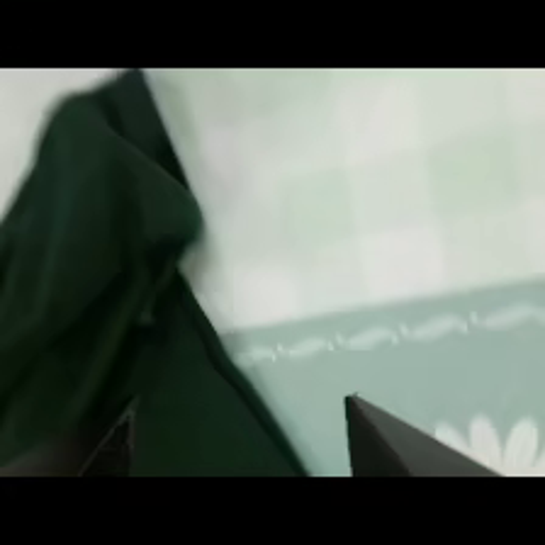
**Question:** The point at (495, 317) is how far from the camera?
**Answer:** 28.9cm

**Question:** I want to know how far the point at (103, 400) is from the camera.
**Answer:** 34.4cm

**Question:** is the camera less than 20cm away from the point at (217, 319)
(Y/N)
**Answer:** N

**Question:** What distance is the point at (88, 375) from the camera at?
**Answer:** 33.5cm

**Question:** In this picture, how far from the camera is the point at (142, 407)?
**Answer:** 34.8cm

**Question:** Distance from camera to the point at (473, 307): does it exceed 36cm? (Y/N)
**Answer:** N

